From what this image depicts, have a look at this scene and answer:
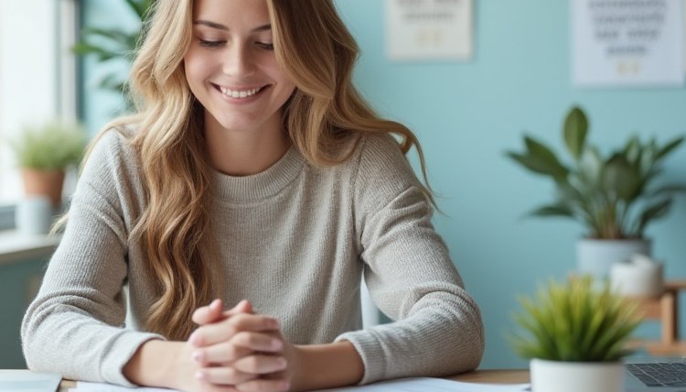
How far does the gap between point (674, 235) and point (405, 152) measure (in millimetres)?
2655

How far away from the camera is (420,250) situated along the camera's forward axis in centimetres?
183

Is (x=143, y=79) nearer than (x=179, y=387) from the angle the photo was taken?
No

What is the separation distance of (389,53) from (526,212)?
814mm

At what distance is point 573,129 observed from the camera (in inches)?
162

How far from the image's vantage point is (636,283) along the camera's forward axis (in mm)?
3865

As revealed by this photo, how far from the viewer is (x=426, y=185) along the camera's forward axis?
2.06 metres

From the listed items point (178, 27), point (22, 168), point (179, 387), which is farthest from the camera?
point (22, 168)

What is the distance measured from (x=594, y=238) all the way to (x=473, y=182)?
542mm

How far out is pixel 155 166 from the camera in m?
1.92

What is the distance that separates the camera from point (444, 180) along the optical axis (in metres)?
4.51

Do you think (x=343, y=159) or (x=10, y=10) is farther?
(x=10, y=10)

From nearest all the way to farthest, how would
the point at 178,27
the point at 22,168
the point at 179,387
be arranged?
the point at 179,387
the point at 178,27
the point at 22,168

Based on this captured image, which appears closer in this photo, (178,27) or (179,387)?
(179,387)

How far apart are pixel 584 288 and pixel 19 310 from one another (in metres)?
2.73

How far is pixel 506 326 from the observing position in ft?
14.4

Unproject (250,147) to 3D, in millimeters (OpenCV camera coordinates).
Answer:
(-164, -85, 2011)

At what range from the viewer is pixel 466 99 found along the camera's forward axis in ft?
14.7

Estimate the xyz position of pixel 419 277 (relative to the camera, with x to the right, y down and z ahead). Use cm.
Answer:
(12, 13, 179)

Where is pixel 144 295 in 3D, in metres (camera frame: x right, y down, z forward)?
(-0.33, 0.17, 1.88)

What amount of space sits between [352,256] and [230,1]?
0.49 metres

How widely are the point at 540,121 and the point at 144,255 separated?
112 inches

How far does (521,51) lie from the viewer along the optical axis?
4466mm
